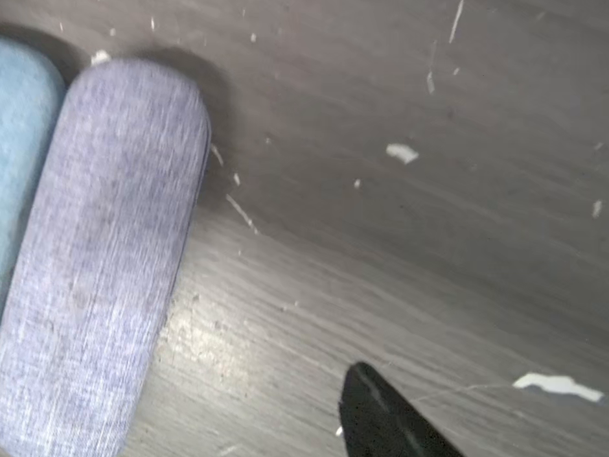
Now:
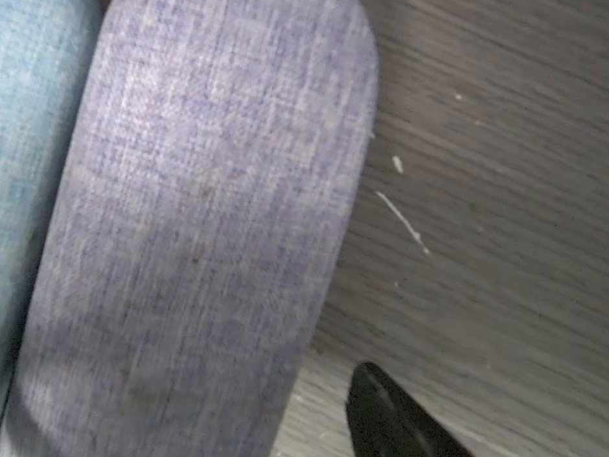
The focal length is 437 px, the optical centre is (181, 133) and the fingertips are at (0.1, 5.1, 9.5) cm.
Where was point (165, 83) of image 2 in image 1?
[94, 128]
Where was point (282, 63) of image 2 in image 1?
[153, 120]
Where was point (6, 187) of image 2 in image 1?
[9, 182]
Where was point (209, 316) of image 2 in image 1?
[117, 253]
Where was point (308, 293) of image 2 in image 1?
[171, 242]
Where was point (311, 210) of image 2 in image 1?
[171, 195]
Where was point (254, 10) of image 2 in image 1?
[139, 93]
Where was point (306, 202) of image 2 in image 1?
[168, 191]
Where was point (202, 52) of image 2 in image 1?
[113, 113]
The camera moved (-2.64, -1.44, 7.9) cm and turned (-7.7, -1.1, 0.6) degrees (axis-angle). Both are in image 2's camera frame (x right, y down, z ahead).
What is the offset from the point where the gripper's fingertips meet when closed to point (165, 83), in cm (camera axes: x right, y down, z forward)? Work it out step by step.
Same point in image 1: (94, 128)
Lens distortion: small
Corrected for the turn = (94, 128) rotated by (7.7, 1.1, -0.6) degrees = (101, 70)
Shift in x = 101 - 165 = -64 px
Pixels from centre = 101 - 181 = -80 px
Depth = (focal length × move right - pixels from centre × move ahead) / shift = (437 × (-2.64) - (-80) × 7.9) / (-64) = (-1153.68 - (-632)) / (-64) = -521.68 / (-64) = 8.2 cm
Right of the camera = (x - centre x) × depth / focal length = (165 - 181) × 8.2 / 437 = -0.3 cm
Down from the camera = (y - centre y) × depth / focal length = (83 - 133) × 8.2 / 437 = -0.9 cm
From the fingertips = (right, down, depth) - fingertips = (-0.3, -0.9, 8.2) - (0.1, 5.1, 9.5) = (-0.4, -6.0, -1.3) cm
If I closed now, would that point be between the fingertips? no
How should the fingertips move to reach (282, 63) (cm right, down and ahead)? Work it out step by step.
Same point in image 1: (153, 120)
Lens distortion: small
Corrected for the turn = (153, 120) rotated by (7.7, 1.1, -0.6) degrees = (161, 61)
Shift in x = 161 - 282 = -121 px
Pixels from centre = 161 - 181 = -20 px
Depth = (focal length × move right - pixels from centre × move ahead) / shift = (437 × (-2.64) - (-20) × 7.9) / (-121) = (-1153.68 - (-158)) / (-121) = -995.68 / (-121) = 8.2 cm
Right of the camera = (x - centre x) × depth / focal length = (282 - 181) × 8.2 / 437 = 1.9 cm
Down from the camera = (y - centre y) × depth / focal length = (63 - 133) × 8.2 / 437 = -1.3 cm
From the fingertips = (right, down, depth) - fingertips = (1.9, -1.3, 8.2) - (0.1, 5.1, 9.5) = (1.8, -6.4, -1.3) cm
If I closed now, would that point be between the fingertips? no
